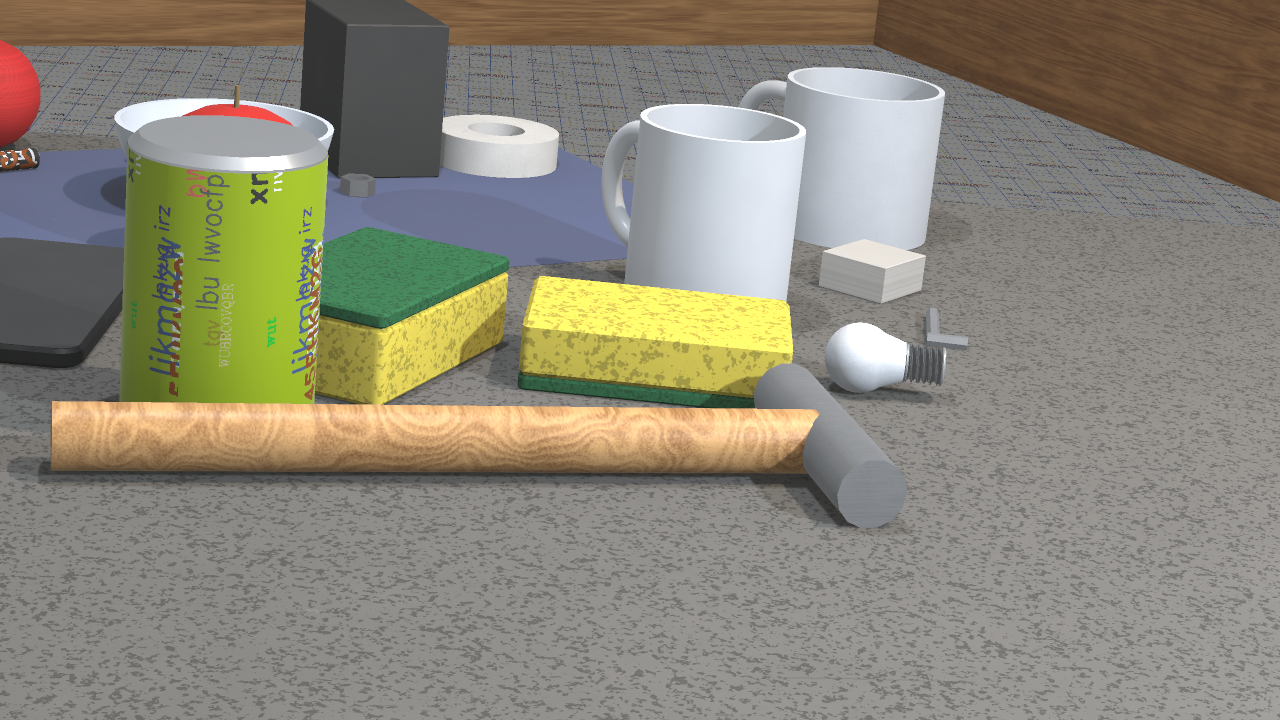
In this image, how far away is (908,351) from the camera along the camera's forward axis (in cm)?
104.2

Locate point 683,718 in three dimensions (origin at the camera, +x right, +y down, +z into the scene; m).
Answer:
(0.013, 0.107, 0.736)

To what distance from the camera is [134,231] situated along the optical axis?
0.906 metres

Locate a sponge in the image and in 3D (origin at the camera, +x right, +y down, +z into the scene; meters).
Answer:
[650,343], at (0.004, -0.007, 1.004)

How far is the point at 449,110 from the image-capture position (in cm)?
436.4

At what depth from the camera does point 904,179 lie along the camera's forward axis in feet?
4.171

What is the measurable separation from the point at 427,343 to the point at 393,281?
0.030 m

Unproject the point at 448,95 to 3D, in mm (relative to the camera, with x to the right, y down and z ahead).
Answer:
(-349, -482, 4484)

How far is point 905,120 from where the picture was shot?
1.260 m

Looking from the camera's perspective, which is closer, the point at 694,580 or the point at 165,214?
the point at 694,580

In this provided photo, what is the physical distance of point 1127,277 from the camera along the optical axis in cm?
127.8

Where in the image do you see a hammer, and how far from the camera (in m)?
(497, 440), 0.902 m

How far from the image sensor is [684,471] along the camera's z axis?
0.928m

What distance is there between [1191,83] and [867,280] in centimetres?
344.2

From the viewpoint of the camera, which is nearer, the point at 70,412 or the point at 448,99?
the point at 70,412

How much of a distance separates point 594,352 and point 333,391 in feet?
0.355

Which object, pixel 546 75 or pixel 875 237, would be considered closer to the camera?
pixel 875 237

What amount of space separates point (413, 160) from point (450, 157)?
3.3 cm

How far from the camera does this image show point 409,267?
1.028 m
